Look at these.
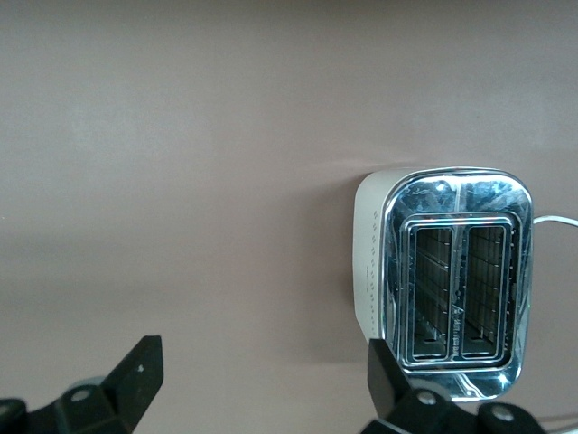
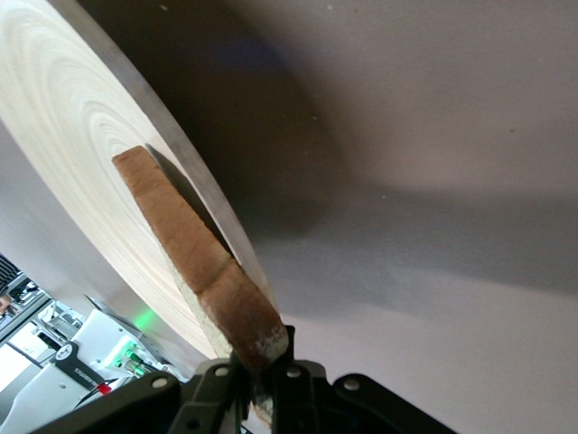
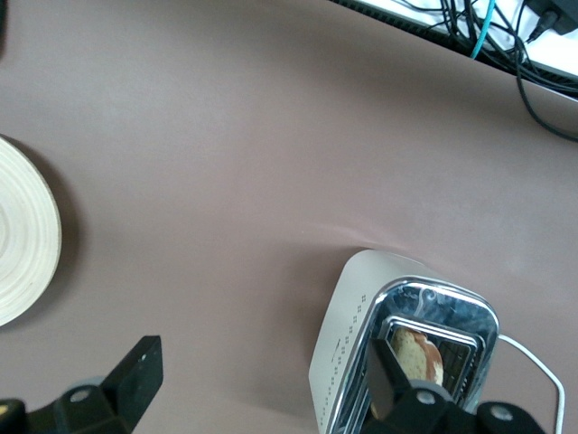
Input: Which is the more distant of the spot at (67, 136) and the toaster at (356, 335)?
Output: the spot at (67, 136)
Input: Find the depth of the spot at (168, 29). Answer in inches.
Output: about 19.4 inches
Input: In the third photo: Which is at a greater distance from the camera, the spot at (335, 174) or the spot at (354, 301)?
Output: the spot at (335, 174)
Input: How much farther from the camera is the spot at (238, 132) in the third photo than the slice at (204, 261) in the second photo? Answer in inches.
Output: 15.2 inches
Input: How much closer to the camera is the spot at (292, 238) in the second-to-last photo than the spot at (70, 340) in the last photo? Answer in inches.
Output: 11.8 inches
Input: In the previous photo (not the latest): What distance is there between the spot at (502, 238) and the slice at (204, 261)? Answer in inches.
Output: about 4.9 inches
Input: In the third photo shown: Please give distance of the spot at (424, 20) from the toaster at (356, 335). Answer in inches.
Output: about 18.2 inches
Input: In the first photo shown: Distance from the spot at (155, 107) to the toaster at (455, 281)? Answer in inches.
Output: about 17.5 inches
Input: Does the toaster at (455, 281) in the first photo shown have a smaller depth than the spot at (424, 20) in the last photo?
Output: yep
